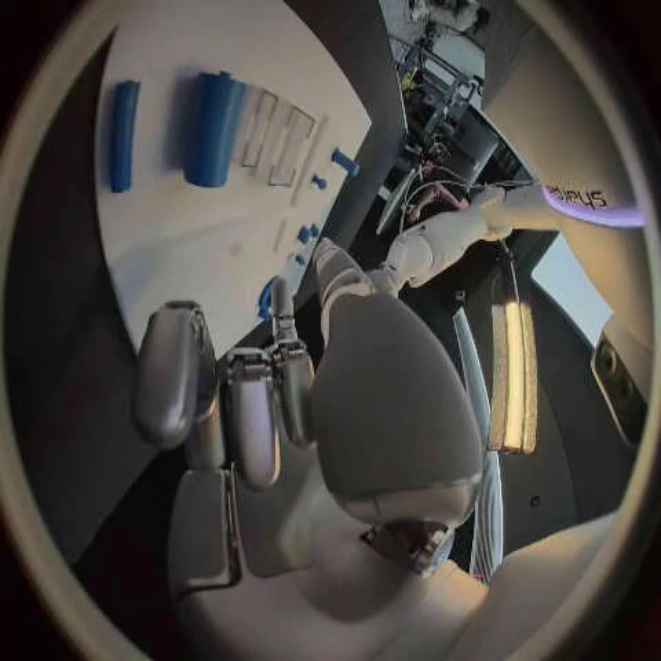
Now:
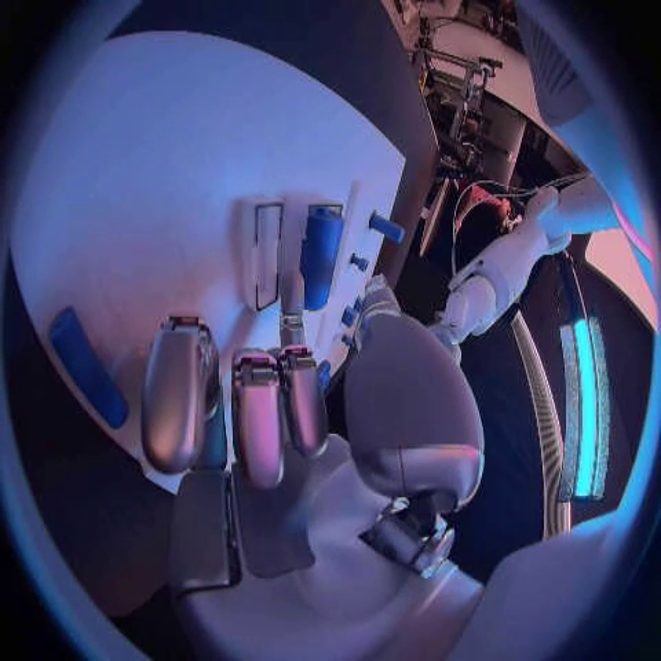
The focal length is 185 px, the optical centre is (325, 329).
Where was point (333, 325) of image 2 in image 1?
[291, 238]
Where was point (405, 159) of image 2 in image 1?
[371, 122]
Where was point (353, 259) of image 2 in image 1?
[315, 178]
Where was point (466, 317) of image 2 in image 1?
[403, 263]
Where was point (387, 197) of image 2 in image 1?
[350, 144]
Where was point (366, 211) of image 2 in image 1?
[331, 144]
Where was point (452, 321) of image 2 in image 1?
[391, 264]
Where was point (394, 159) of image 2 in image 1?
[361, 116]
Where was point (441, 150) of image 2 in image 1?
[411, 137]
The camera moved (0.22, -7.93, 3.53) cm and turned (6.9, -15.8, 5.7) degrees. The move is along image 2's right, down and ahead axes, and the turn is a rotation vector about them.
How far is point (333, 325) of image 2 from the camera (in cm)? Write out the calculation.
Match in image 1: (291, 238)
Lens distortion: too large to triangulate
Depth by eye ≈ 27.7 cm
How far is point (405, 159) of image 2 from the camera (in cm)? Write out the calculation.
Match in image 1: (371, 122)
Lens distortion: too large to triangulate
Depth by eye ≈ 23.6 cm
